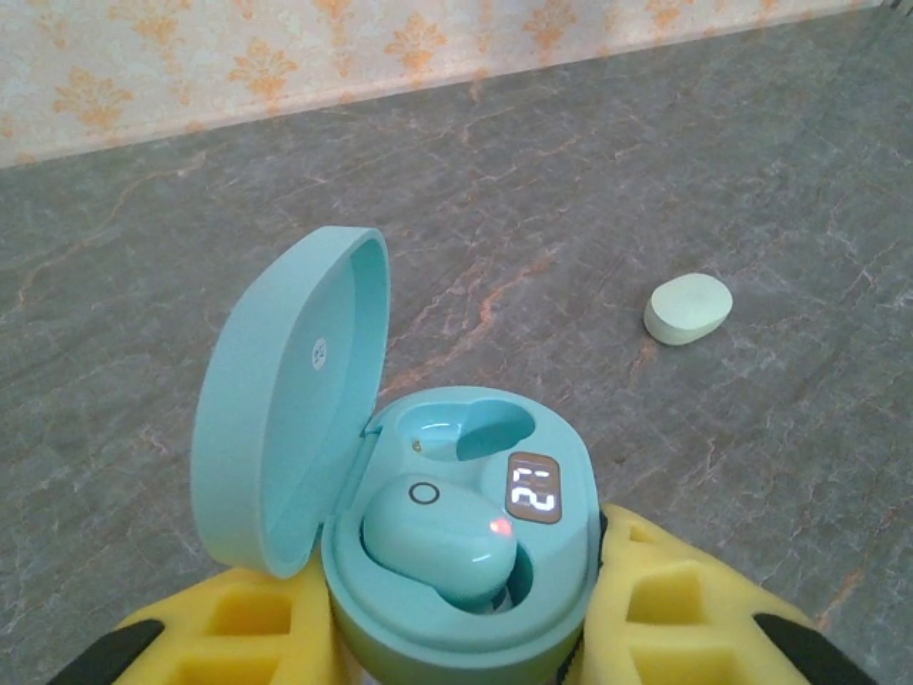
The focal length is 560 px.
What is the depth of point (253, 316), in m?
0.062
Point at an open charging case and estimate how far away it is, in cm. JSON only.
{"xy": [293, 407], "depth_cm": 8.4}
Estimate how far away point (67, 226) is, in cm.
43.1
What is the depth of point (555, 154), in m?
0.496
